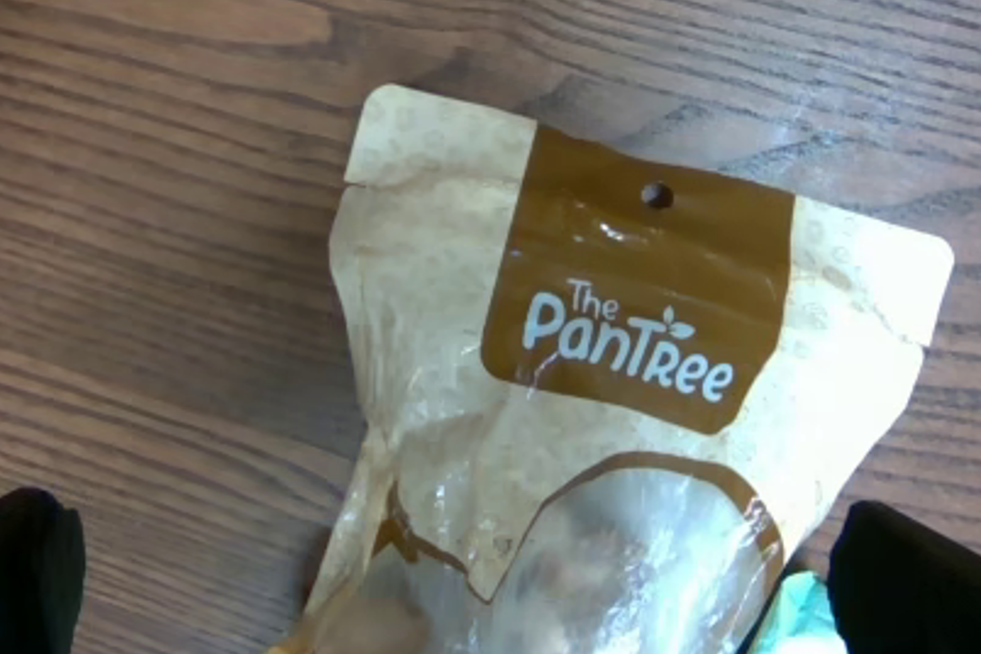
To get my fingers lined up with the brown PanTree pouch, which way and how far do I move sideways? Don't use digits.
right five centimetres
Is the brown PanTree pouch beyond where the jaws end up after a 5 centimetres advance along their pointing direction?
yes
